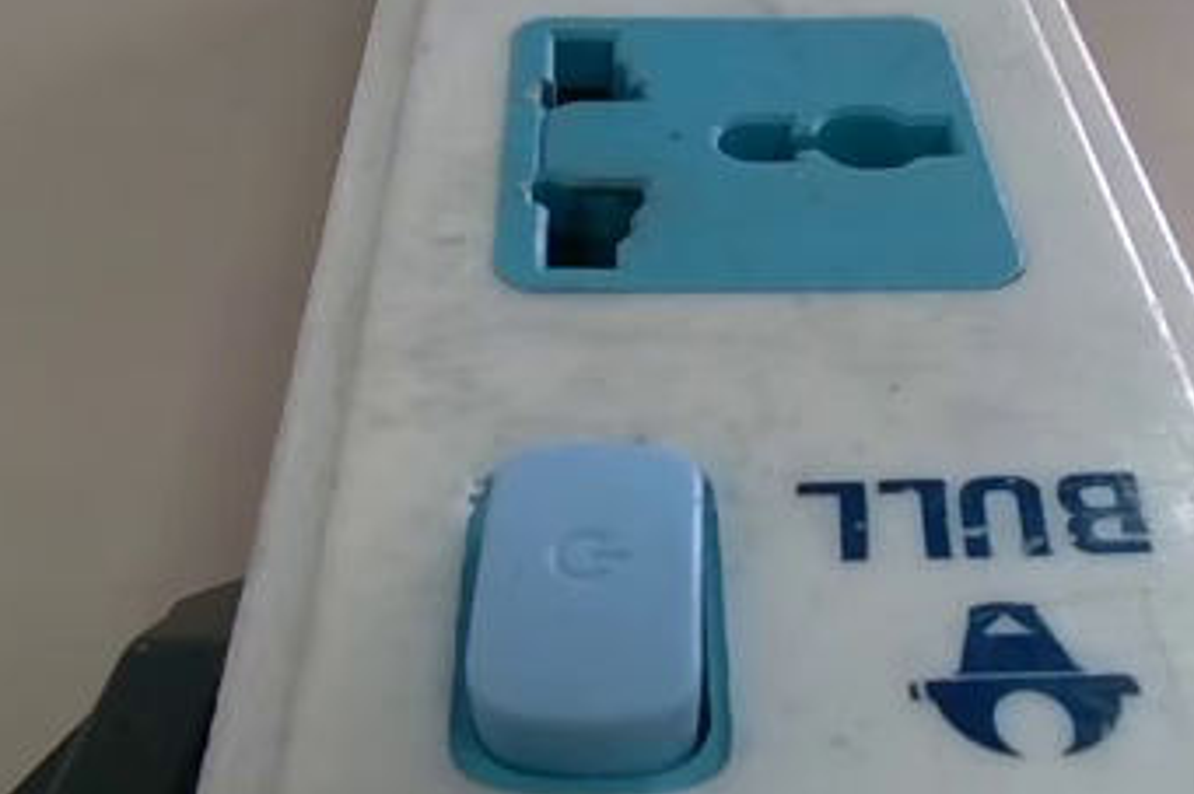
Measured across, the switch located at column 586, row 620 comes to 0.4 inches.
